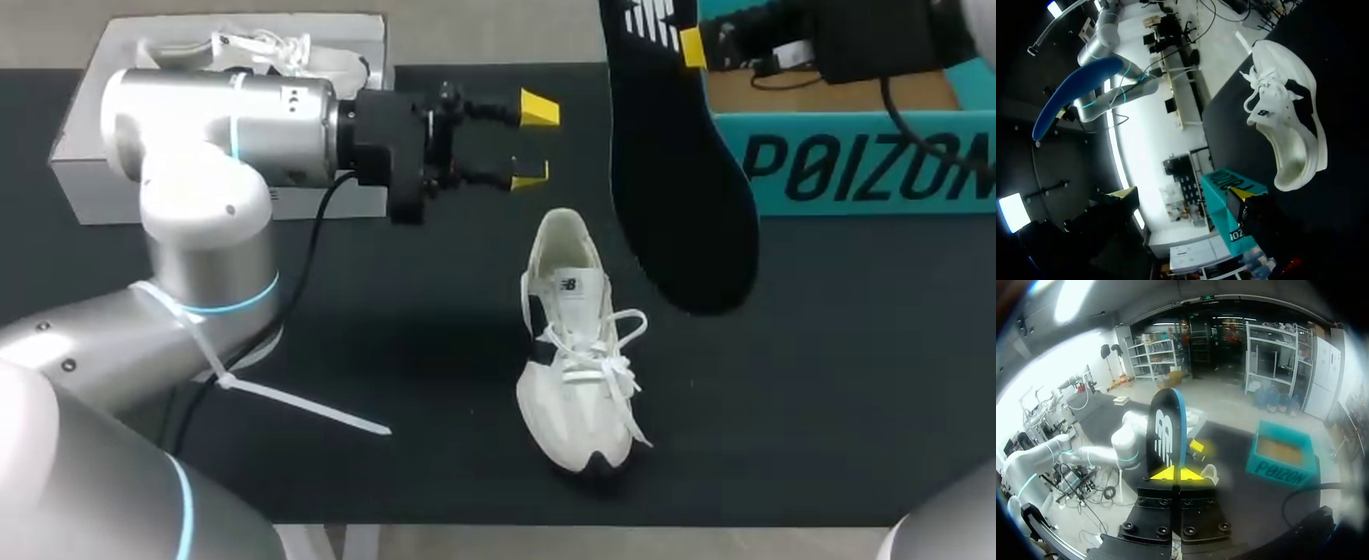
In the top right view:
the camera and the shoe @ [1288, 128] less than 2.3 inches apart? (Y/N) N
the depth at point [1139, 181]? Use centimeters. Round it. 314 centimeters
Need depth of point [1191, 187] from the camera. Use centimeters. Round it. 283 centimeters
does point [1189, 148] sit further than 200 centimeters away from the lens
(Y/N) Y
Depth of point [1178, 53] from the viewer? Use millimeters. 3196 millimeters
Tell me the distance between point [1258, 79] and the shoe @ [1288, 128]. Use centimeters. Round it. 11 centimeters
